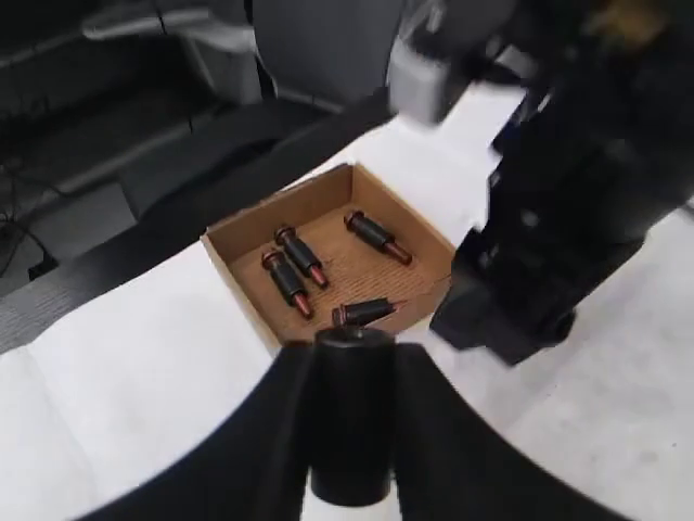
Work out how far the surface at <334, 190> is from the surface at <503, 182>. I need it in metres. A rough figure will do.
Best guess: 0.28 metres.
Work out how far the surface at <185, 56> is from the surface at <572, 389>. I need it in metres. A rough figure will do.
Best guess: 1.92 metres.
Work out how far the surface at <150, 63> is from the surface at <252, 364>. I need it in metres. A rough figure will do.
Best guess: 2.15 metres.
